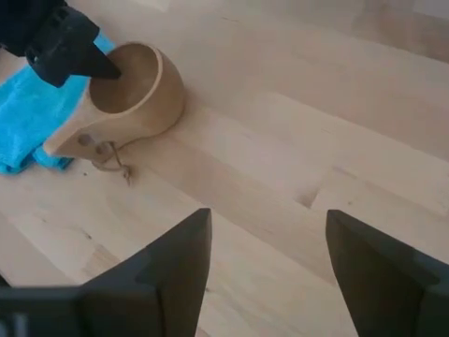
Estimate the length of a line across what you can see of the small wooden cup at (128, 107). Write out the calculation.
Real size ≈ 13.6 cm
Edges: (91, 159), (165, 56)
Apparent size = √((165 - 91)² + (159 - 56)²) = 127 px
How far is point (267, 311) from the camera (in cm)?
26.0
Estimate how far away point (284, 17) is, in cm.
35.6
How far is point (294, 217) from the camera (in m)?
0.280
